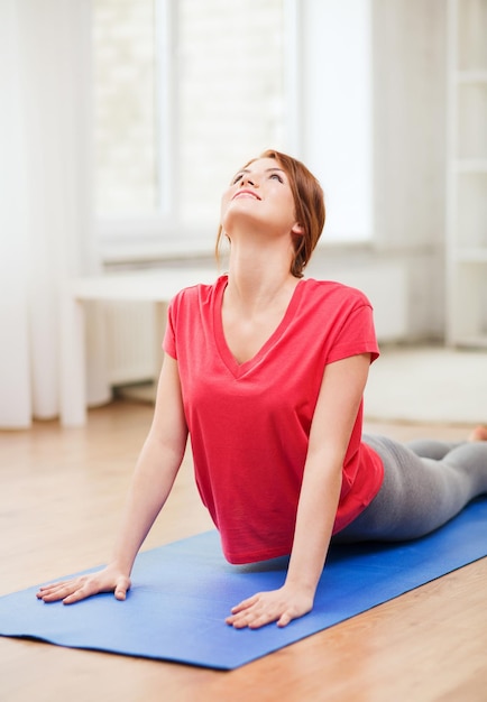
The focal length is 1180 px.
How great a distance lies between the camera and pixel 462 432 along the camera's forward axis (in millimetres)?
3969

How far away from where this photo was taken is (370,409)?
436cm

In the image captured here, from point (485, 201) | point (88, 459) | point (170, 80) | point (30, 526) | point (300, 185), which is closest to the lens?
point (300, 185)

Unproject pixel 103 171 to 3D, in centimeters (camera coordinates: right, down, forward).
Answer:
(-61, -78, 514)

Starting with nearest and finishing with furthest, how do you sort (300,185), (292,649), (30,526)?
(292,649) < (300,185) < (30,526)

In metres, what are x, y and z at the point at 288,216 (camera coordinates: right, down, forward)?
(0.08, -0.24, 2.16)

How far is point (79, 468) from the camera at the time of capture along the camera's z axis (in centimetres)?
346

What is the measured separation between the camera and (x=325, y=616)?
78.3 inches

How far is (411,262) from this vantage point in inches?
262

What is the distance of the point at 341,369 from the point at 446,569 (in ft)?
1.67

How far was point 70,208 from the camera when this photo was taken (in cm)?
432

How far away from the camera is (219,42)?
18.7 feet

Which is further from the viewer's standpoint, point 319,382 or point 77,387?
point 77,387

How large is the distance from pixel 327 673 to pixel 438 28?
5417 millimetres

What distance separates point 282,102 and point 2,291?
2.57 meters

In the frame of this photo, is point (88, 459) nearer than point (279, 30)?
Yes

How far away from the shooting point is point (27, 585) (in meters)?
2.25

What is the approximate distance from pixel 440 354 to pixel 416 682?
4.36 m

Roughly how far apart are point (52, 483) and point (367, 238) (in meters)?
3.46

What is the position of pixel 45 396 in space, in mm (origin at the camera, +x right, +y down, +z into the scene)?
(-719, 165, 4293)

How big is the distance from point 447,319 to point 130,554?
4841mm

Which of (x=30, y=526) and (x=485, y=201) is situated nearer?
(x=30, y=526)

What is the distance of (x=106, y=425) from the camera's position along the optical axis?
13.8 ft
